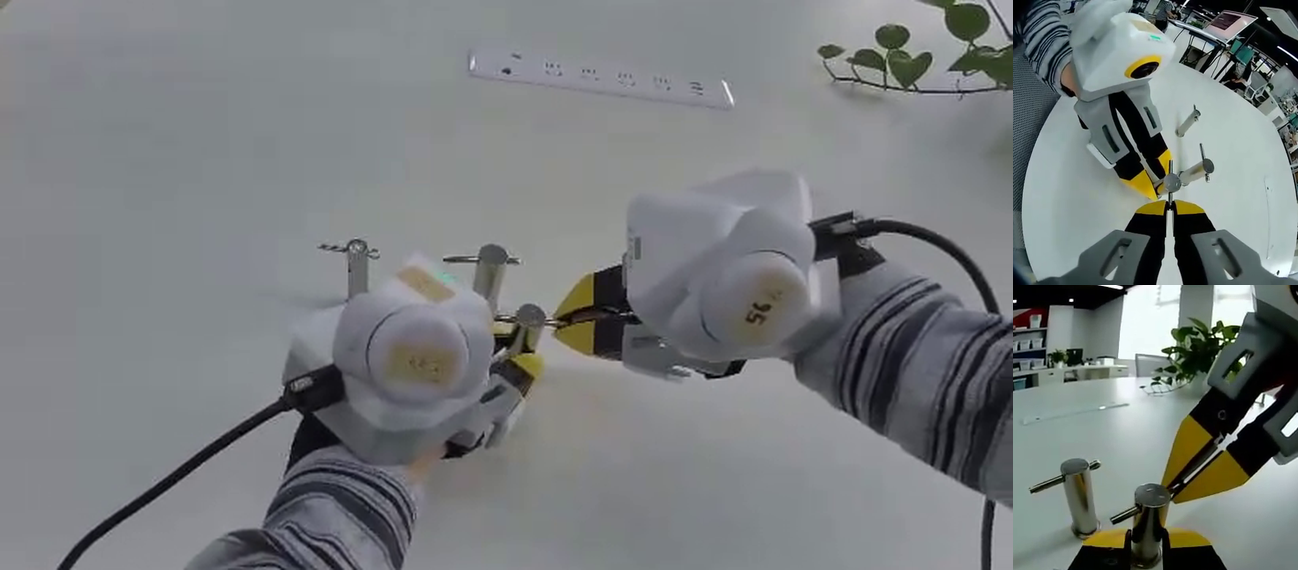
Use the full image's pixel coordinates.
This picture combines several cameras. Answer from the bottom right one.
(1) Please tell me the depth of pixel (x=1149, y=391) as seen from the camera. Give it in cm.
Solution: 79.0 cm
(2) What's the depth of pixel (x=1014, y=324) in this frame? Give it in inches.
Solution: 138.3 in
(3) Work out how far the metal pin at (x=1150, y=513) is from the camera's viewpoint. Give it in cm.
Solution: 9.1 cm
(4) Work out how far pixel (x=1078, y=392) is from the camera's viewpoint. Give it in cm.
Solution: 68.8 cm
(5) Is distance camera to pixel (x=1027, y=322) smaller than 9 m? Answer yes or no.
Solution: yes
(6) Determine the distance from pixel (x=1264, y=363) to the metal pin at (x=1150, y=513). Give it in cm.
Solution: 10.7 cm
